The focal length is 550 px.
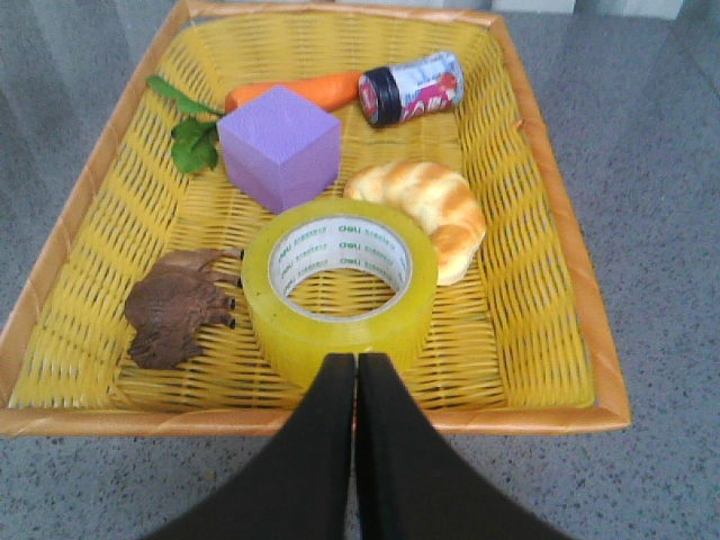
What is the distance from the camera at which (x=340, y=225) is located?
1.118ft

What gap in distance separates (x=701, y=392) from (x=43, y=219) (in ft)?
1.461

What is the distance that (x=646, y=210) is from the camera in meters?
0.426

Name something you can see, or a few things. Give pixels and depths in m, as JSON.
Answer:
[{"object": "tape", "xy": [342, 287], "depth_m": 0.358}, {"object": "purple cube", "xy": [278, 145], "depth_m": 0.363}, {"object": "yellow basket", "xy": [569, 280], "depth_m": 0.295}]

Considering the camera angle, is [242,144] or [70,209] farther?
[242,144]

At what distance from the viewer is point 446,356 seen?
32.1cm

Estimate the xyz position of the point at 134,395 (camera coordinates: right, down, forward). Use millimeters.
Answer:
(-119, 74, 299)

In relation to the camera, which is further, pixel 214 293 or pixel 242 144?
pixel 242 144

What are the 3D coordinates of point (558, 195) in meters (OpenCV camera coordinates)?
(0.122, -0.037, 0.336)

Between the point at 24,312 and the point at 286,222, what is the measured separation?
142mm

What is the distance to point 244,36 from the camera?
0.485 meters

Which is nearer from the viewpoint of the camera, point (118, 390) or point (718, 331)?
point (118, 390)

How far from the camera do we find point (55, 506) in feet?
0.899

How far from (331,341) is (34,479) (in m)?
0.166

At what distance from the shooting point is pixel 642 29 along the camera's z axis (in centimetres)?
61.2

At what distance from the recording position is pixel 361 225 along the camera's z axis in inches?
13.32

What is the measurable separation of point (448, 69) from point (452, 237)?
0.560 feet

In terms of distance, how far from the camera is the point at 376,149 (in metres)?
0.452
